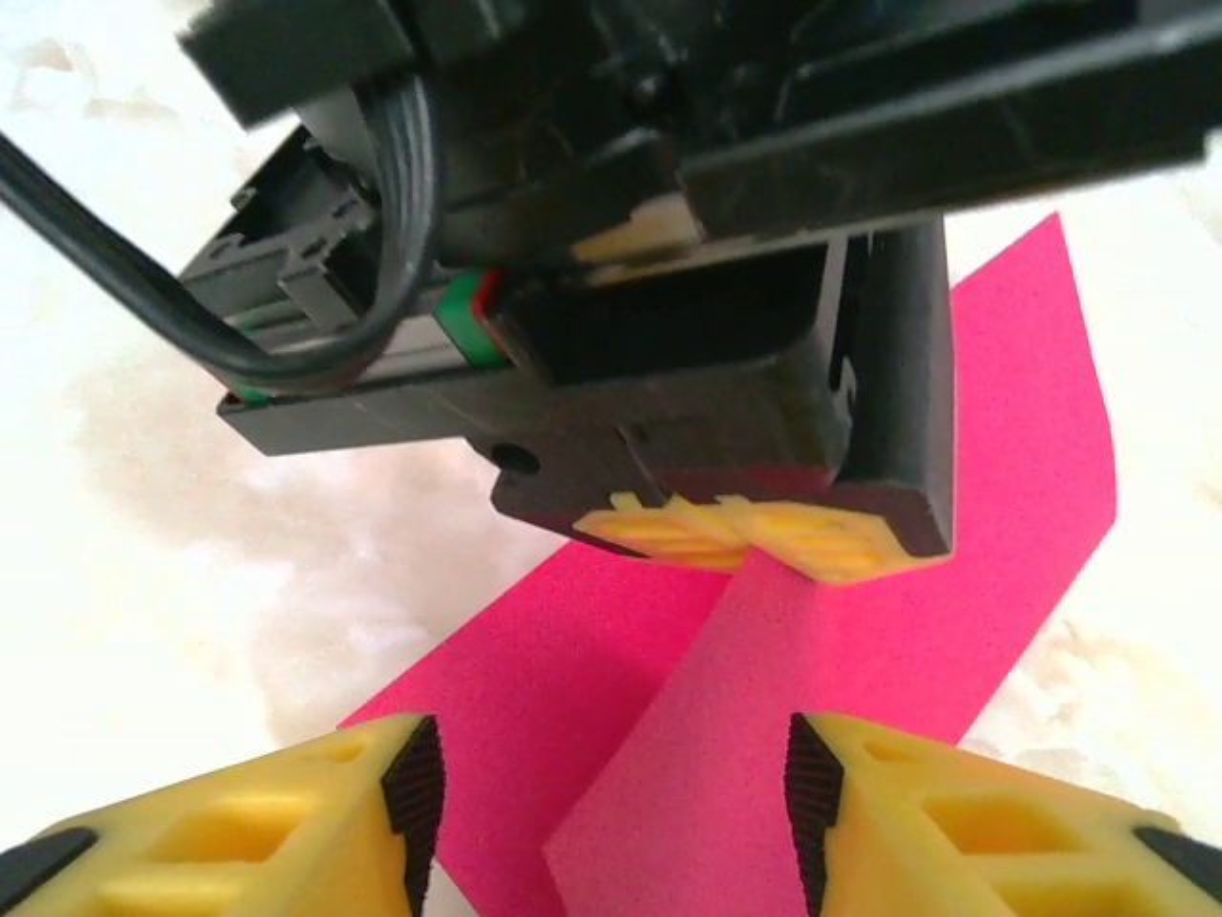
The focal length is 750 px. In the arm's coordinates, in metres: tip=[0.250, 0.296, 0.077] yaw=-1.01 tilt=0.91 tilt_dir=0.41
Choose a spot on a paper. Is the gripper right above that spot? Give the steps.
Paper: at (545, 686)
Going straight down, the gripper lands at: (548, 781)
Error right in the picture ~ -0.001 m
Error up in the picture ~ 0.019 m
Picture right, in the arm's axes = (cos(yaw), sin(yaw)) = (cos(-1.01), sin(-1.01)) = (0.532, -0.847)
Picture up, in the arm's axes = (-sin(yaw), cos(yaw)) = (0.847, 0.532)
Move = error right * picture right + error up * picture up = -0.001 * (0.532, -0.847) + 0.019 * (0.847, 0.532) = (0.016, 0.011) m
Goal = tip + move = (0.250, 0.296) + (0.016, 0.011) = (0.266, 0.307) m
Distance to move = sqrt(0.016**2 + 0.011**2) = 0.019 m
Lined up (within 0.02 m)? 0.019 < 0.02, so yes
